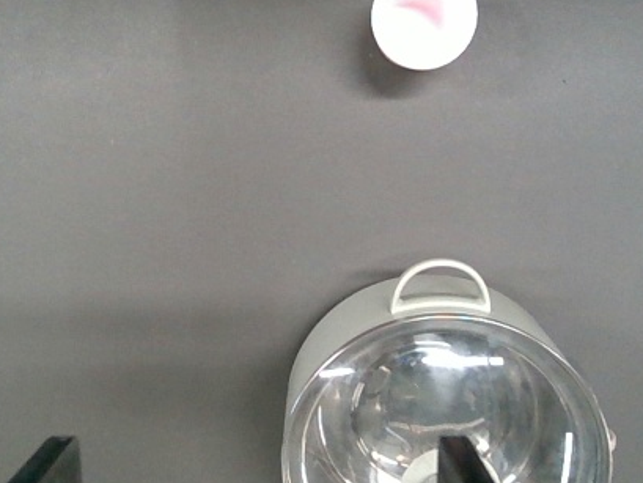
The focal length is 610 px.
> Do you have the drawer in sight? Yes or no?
No
